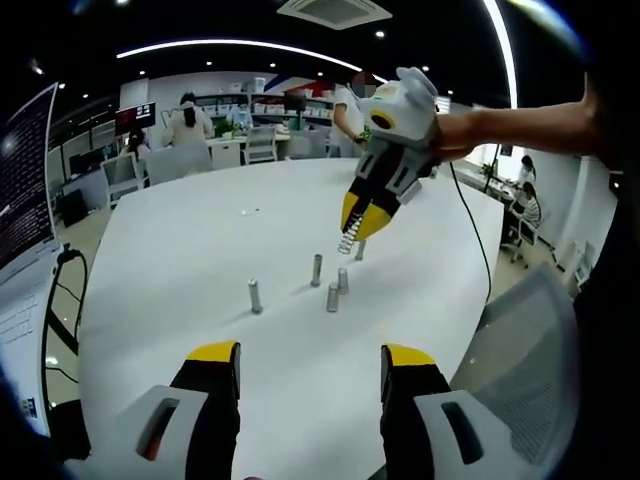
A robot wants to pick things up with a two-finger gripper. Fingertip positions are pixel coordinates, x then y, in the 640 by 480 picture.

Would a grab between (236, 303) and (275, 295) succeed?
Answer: Yes

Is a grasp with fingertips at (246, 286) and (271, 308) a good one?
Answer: Yes

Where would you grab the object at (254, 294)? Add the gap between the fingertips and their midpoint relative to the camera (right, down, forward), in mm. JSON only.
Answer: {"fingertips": [[239, 306], [270, 290]], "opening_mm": 50, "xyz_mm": [-81, 65, 272]}

